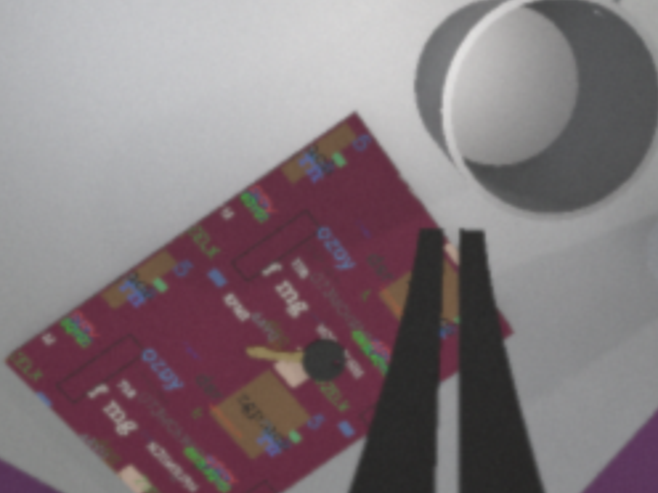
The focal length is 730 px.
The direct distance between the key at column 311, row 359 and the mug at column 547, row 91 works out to 18.1 cm.
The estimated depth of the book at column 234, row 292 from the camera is 37.6 cm.
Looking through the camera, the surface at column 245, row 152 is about 36.6 cm away.
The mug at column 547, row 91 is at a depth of 35.0 cm.
